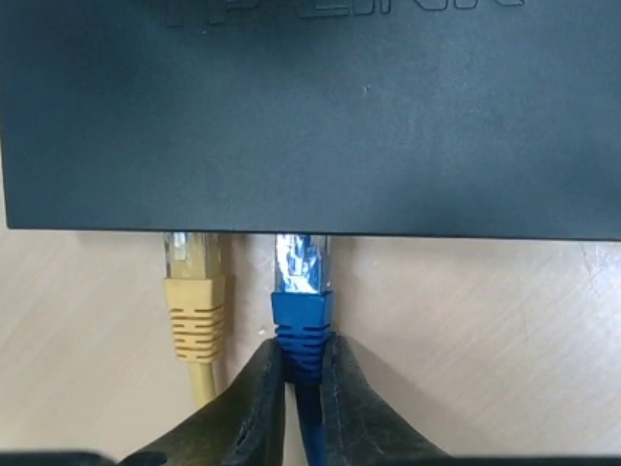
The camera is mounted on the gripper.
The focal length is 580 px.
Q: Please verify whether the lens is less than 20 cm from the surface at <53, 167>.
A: yep
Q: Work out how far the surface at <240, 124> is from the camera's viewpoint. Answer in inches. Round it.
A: 5 in
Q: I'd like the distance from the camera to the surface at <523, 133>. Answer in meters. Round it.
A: 0.11 m
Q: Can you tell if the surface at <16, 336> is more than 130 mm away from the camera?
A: yep
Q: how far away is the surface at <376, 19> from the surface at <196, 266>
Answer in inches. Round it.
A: 3 in
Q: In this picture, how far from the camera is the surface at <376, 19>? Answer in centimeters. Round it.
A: 12 cm
